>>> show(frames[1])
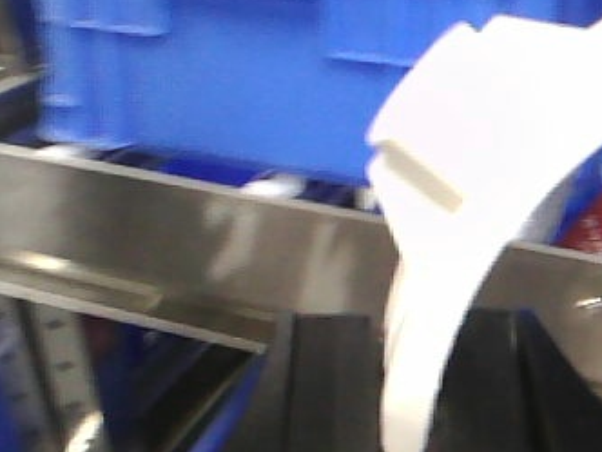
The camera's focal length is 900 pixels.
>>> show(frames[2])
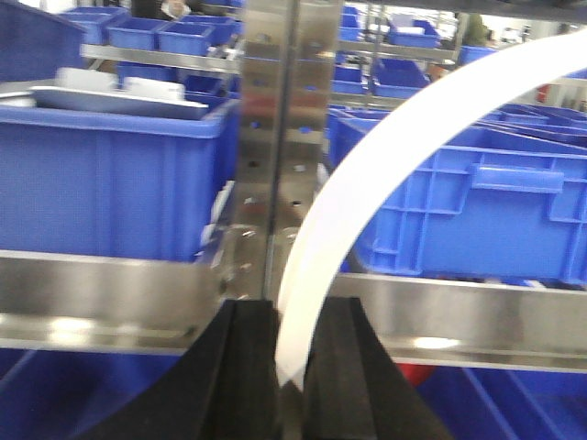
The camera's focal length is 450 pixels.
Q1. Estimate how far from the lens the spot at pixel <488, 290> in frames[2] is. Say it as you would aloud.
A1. Five hundred twelve millimetres.

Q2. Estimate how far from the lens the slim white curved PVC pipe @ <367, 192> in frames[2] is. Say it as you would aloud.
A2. Ninety-four millimetres.

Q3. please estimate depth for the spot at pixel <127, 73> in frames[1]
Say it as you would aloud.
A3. Five hundred seventy-four millimetres.

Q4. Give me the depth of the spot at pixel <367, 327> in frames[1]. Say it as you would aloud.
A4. One hundred nine millimetres.

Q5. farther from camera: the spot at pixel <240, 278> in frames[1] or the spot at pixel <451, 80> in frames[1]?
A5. The spot at pixel <240, 278> in frames[1].

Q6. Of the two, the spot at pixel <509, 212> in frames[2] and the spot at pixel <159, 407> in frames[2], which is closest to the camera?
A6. The spot at pixel <159, 407> in frames[2].

